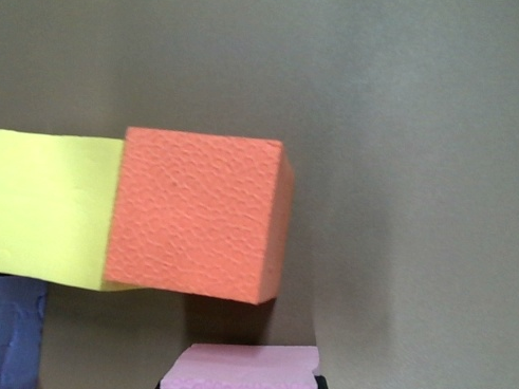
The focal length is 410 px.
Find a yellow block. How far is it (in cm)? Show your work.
Pixel: (40, 225)
Opposite edges: (42, 279), (54, 136)
Span in pixels = sqrt((54 - 42)^2 + (279 - 136)^2) = 144 px
Actual span: about 5.7 cm
Depth = focal length * actual span / span in pixels = 410 * 5.7 / 144 = 16.2 cm
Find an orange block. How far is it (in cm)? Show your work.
Pixel: (202, 206)
Opposite edges: (190, 292), (212, 136)
Span in pixels = sqrt((212 - 190)^2 + (292 - 136)^2) = 158 px
Actual span: about 5.8 cm
Depth = focal length * actual span / span in pixels = 410 * 5.8 / 158 = 15.1 cm
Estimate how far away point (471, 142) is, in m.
0.195
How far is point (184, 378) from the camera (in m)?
0.138
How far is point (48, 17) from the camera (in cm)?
23.4
